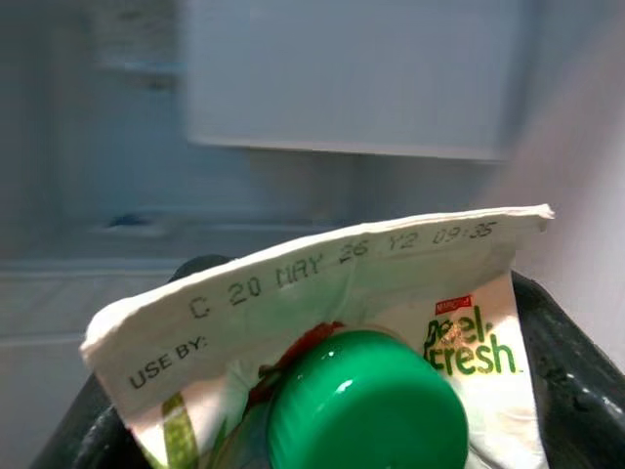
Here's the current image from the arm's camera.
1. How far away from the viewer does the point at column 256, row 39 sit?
About 0.165 meters.
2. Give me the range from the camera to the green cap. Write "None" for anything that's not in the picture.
About 0.057 meters.
